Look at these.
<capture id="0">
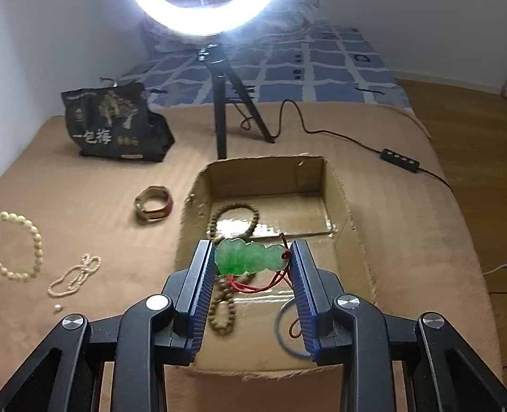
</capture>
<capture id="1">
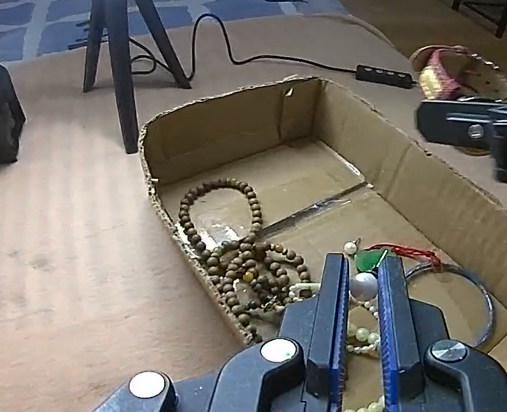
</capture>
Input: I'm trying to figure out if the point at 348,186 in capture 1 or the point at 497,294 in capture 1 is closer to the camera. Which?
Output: The point at 497,294 in capture 1.
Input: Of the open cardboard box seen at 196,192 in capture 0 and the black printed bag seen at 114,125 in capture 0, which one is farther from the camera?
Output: The black printed bag.
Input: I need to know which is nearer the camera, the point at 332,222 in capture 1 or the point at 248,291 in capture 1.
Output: The point at 248,291 in capture 1.
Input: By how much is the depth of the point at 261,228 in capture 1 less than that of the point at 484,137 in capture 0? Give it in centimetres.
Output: 70 cm.
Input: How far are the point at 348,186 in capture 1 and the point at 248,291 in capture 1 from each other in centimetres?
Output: 13 cm.
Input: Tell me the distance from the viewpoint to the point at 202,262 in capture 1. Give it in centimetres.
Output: 27 cm.
